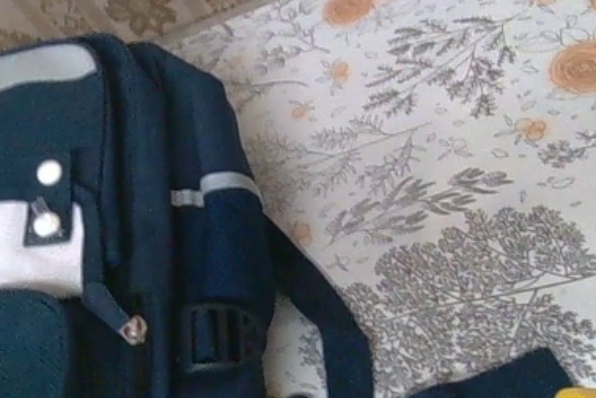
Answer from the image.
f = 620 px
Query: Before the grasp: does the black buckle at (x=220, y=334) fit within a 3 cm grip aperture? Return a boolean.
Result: false
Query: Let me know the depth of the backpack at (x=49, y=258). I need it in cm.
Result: 31.9
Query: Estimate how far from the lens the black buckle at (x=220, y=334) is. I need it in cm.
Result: 29.4
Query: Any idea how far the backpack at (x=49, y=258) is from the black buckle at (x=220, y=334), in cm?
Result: 9.8
